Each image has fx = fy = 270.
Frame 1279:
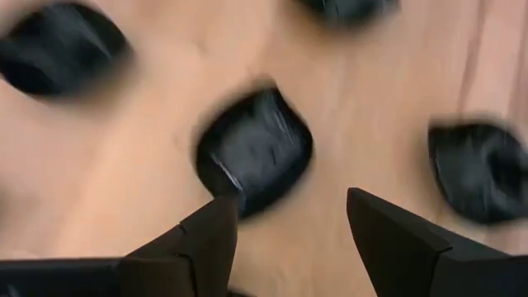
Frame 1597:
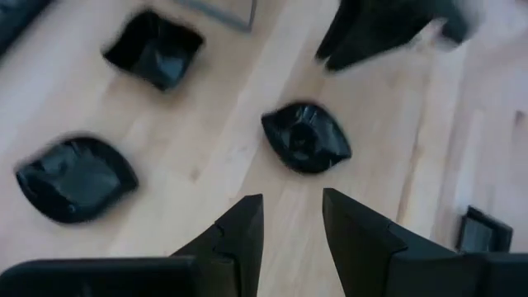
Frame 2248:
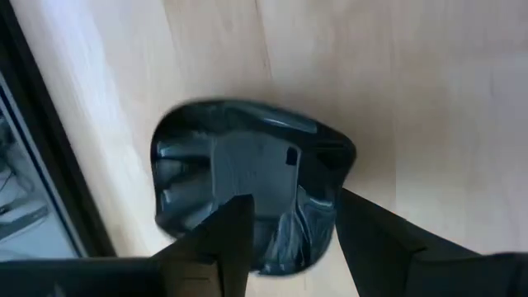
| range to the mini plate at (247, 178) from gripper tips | 0.020 m. |
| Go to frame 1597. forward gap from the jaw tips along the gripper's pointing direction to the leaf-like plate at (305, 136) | 0.193 m. |
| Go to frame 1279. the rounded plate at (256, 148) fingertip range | 0.087 m. |
